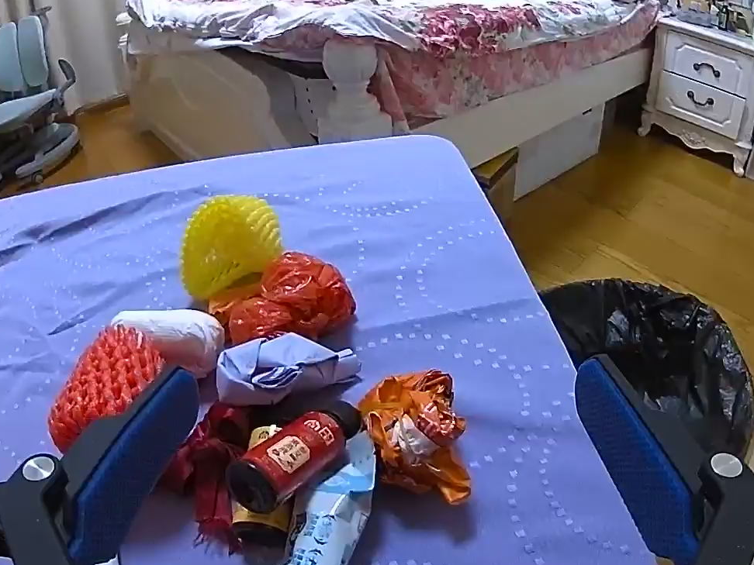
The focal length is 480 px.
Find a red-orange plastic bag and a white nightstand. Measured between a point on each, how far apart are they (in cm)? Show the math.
Red-orange plastic bag: at (306, 295), depth: about 24.3 cm
White nightstand: at (707, 82), depth: about 153.8 cm
Gap in the image plane: about 151.9 cm
Depth gap = 153.8 - 24.3 = 129.5 cm
Total distance = sqrt(gap in the image plane^2 + depth gap^2) = sqrt(151.9^2 + 129.5^2) = 199.6 cm
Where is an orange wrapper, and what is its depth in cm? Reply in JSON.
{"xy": [414, 425], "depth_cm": 17.5}
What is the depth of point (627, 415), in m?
0.080
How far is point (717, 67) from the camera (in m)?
1.480
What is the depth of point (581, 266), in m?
1.197
